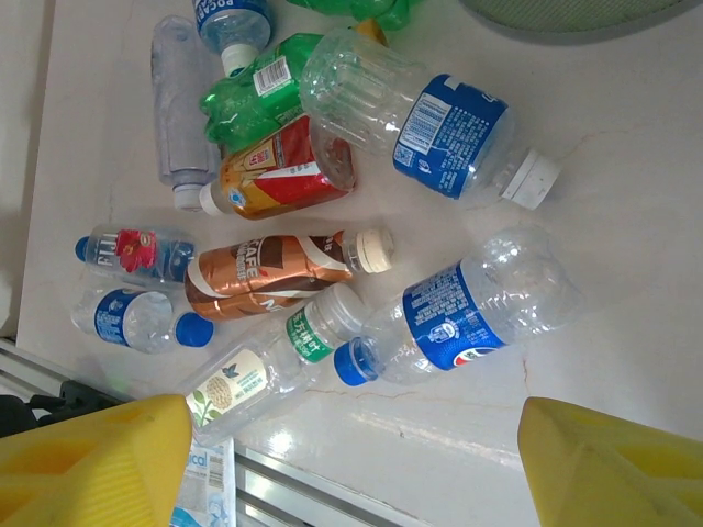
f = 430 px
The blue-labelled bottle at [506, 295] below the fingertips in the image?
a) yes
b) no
b
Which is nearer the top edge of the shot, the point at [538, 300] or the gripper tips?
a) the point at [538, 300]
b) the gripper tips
a
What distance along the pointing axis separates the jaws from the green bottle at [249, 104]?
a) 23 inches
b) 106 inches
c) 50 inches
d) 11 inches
d
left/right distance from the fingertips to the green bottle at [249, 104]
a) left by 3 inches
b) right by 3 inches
a
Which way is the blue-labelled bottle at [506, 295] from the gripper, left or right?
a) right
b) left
a
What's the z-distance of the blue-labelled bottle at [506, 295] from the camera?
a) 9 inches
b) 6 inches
a
